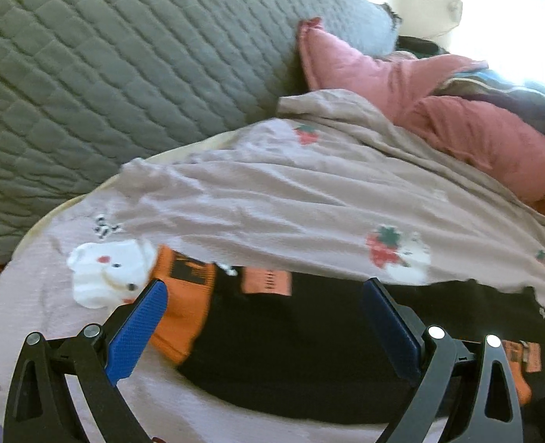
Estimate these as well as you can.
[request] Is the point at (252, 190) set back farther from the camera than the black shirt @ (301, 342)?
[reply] Yes
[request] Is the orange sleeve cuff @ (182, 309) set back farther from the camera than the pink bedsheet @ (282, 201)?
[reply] No
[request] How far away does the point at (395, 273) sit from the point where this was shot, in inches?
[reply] 8.9 in
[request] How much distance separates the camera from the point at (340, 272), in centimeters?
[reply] 22.3 cm
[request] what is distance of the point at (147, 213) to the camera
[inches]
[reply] 9.7 in
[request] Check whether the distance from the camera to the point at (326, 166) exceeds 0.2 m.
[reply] Yes
